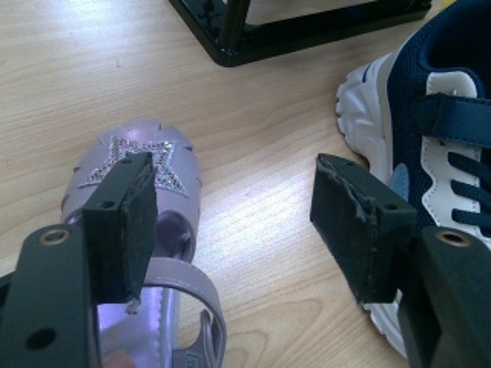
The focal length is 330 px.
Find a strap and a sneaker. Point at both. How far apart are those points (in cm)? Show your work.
Strap: pixel (485, 123), depth ~ 14.4 cm
Sneaker: pixel (438, 112), depth ~ 15.7 cm
Gap across the image ~ 1.4 cm
Depth gap = 15.7 - 14.4 = 1.3 cm
Total distance = sqrt(gap across the image**2 + depth gap**2) = sqrt(1.4**2 + 1.3**2) = 1.9 cm
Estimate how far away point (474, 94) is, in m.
0.15
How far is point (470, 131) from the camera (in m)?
0.15
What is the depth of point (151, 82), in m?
0.25
